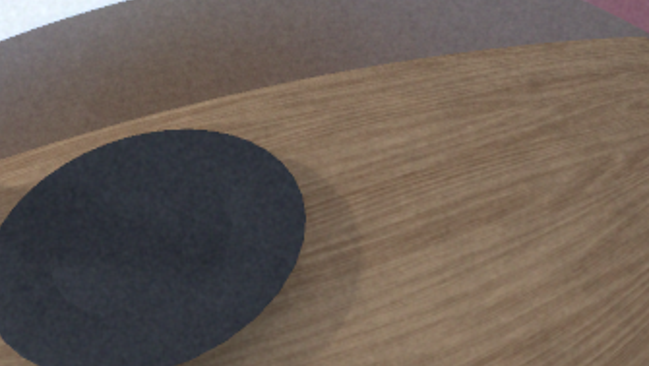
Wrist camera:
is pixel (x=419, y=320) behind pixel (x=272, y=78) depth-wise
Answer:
nope
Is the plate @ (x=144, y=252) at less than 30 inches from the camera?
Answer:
yep
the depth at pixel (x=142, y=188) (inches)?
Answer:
~13.8 inches
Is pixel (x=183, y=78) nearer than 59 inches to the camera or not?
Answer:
nope
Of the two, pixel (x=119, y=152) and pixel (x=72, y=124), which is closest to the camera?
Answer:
pixel (x=119, y=152)
